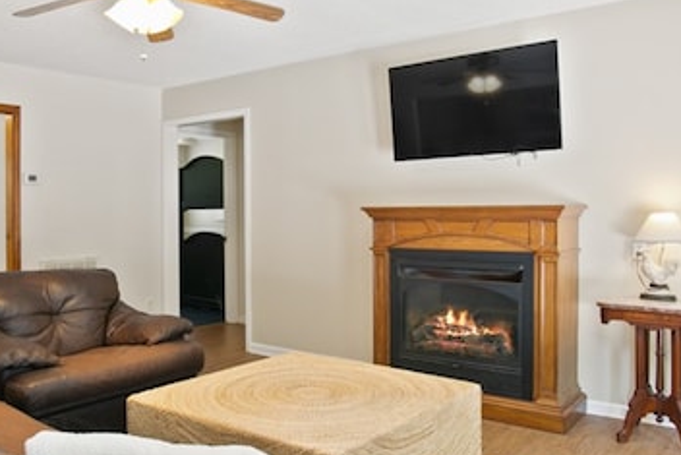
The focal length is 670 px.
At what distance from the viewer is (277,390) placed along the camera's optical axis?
2.76m

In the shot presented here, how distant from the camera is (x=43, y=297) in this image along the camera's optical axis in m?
3.64

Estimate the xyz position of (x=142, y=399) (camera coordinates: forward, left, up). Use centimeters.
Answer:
(257, 77, -67)

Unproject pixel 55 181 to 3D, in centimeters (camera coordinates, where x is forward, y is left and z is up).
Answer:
(536, 236, 38)

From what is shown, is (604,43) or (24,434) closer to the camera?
(24,434)

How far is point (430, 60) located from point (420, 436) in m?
2.71

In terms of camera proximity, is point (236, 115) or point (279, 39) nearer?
point (279, 39)

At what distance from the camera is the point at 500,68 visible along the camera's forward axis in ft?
13.2

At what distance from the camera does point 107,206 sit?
18.8ft

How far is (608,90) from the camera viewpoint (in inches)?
154

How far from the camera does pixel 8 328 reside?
342 cm

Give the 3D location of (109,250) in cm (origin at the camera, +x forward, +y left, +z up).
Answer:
(577, 204, -20)

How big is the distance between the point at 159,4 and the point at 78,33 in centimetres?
165

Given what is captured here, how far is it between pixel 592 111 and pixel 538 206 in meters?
0.68

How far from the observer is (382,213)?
4343 mm

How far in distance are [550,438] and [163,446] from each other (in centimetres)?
296

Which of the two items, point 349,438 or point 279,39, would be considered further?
point 279,39

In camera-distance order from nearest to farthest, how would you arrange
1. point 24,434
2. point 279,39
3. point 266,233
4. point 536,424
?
point 24,434
point 536,424
point 279,39
point 266,233

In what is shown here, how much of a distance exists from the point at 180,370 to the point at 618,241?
253cm

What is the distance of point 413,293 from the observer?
14.2 ft

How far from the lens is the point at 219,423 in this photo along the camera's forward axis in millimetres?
2337

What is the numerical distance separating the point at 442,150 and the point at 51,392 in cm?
270

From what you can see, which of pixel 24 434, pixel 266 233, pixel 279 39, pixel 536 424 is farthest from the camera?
pixel 266 233
